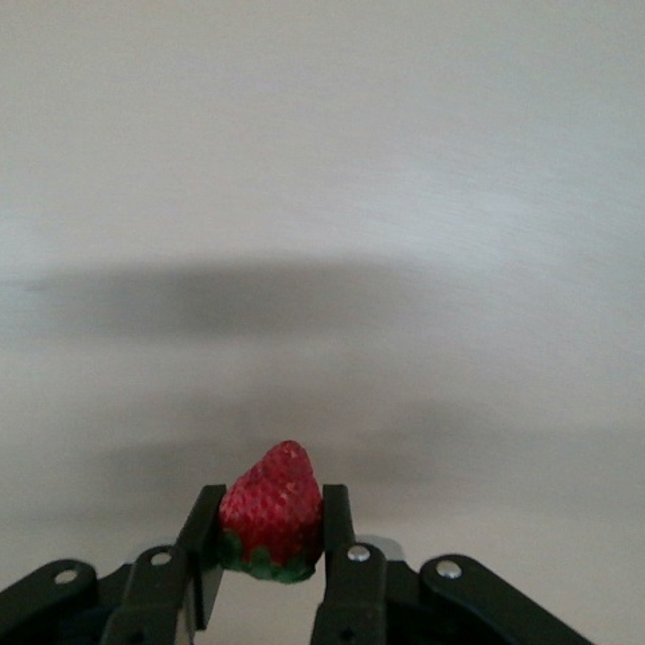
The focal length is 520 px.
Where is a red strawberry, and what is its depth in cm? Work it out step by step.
Position in the image: (270, 511)
Edges: (270, 449), (270, 578)
Apparent span = 578 − 449 = 129 px
Physical span ≈ 3.6 cm
Depth = focal length × physical span ÷ apparent span = 520 × 3.6 ÷ 129 = 14.5 cm
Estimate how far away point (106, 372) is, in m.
0.216
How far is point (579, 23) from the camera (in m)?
0.185
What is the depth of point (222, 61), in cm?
19.8
